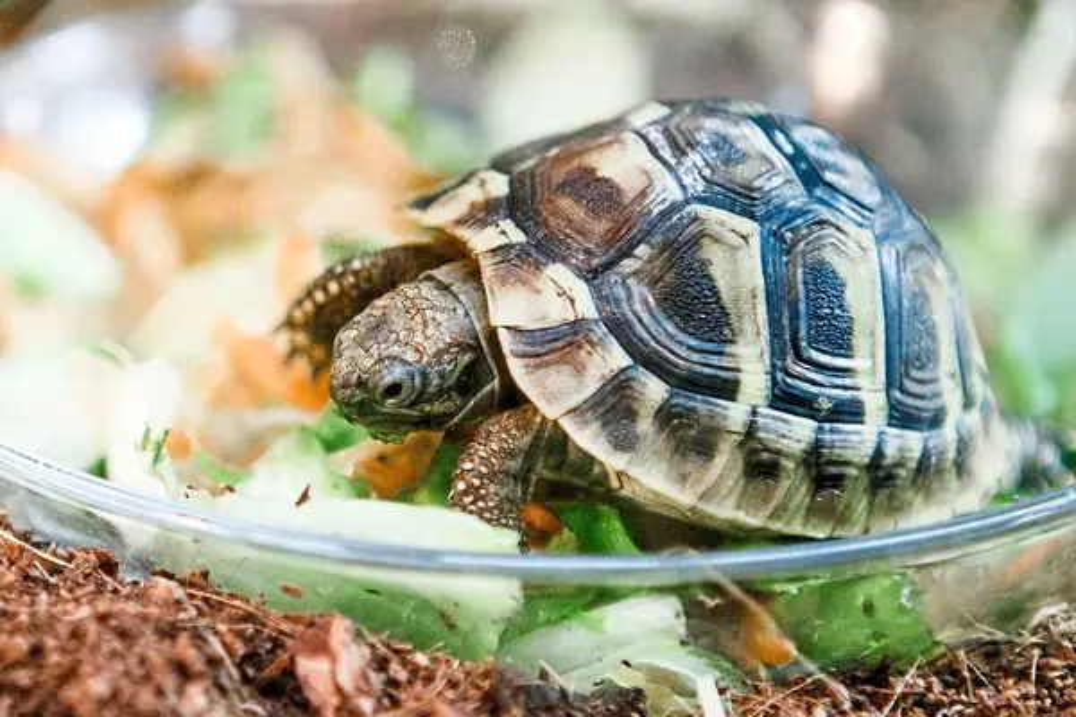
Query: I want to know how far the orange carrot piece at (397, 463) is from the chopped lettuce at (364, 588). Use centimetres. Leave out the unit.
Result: 4.6
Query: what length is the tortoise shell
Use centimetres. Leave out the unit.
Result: 7.6
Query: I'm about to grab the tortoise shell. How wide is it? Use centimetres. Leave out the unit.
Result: 5.1
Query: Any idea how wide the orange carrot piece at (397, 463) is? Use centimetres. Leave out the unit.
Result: 0.6
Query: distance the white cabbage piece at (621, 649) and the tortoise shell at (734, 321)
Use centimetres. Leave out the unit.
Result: 4.7
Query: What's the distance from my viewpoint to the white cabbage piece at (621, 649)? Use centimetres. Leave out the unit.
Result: 19.2
